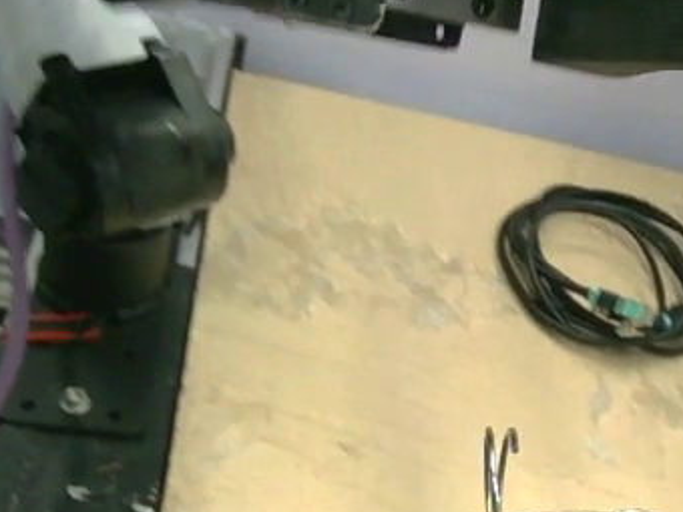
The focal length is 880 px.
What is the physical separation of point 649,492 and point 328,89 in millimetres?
422

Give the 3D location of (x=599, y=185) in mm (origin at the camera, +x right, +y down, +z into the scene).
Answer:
(220, -61, 730)

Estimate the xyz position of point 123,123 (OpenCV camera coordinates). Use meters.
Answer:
(-0.092, -0.056, 0.415)

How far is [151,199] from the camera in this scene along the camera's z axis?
426 millimetres

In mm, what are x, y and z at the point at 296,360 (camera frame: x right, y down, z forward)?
(-25, 62, 526)

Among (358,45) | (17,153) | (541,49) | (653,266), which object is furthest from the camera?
(358,45)

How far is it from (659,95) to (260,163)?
0.36m

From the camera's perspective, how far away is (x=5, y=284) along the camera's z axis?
20.14 inches

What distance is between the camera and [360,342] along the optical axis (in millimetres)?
546

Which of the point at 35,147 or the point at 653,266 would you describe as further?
the point at 653,266

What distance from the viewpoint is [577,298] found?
1.953 feet

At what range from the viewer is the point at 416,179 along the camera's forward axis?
67.7 cm

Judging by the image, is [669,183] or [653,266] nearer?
[653,266]

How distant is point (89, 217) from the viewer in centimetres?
42.1

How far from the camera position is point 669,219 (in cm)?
68.2

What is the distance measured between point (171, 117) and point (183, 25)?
1.080 feet

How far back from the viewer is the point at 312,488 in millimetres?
464

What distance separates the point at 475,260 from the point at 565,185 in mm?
121

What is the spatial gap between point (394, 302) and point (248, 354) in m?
0.11

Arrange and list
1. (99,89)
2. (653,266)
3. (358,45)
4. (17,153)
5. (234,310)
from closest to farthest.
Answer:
(99,89)
(17,153)
(234,310)
(653,266)
(358,45)

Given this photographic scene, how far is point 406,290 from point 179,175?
8.01 inches

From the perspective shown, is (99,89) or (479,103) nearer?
(99,89)

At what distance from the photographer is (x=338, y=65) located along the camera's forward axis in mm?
739
